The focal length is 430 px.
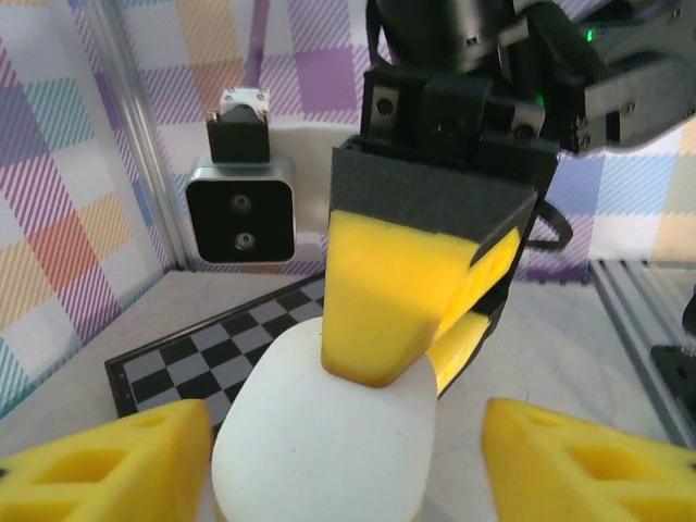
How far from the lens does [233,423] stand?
84mm

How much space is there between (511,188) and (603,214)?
0.64m

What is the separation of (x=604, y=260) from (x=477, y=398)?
1.215 feet

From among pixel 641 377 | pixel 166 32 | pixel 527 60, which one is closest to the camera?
pixel 527 60

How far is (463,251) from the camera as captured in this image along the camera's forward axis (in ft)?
0.28

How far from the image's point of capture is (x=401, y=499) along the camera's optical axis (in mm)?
73

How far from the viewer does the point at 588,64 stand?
0.607 feet

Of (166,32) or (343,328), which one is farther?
(166,32)

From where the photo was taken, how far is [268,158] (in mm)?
164

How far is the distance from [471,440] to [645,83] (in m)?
0.34

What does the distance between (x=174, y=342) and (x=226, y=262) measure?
395mm

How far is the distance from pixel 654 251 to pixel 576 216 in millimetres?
128

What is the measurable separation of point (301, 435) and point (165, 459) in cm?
2.4

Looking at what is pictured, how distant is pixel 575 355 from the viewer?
490 mm

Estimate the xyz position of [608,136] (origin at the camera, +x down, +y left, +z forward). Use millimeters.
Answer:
(-58, -122, 194)

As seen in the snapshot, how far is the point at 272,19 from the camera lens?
61.5 centimetres

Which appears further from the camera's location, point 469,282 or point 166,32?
point 166,32

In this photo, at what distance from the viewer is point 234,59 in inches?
25.81

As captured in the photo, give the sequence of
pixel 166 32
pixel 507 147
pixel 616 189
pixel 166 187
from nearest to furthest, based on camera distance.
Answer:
1. pixel 507 147
2. pixel 616 189
3. pixel 166 32
4. pixel 166 187

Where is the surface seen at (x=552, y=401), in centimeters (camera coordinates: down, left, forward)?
(14.3, -21.7, 43.6)

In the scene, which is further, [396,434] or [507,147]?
[507,147]

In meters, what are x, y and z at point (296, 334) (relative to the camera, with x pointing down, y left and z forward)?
(0.018, 0.011, 0.105)

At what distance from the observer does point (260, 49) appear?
2.102 feet
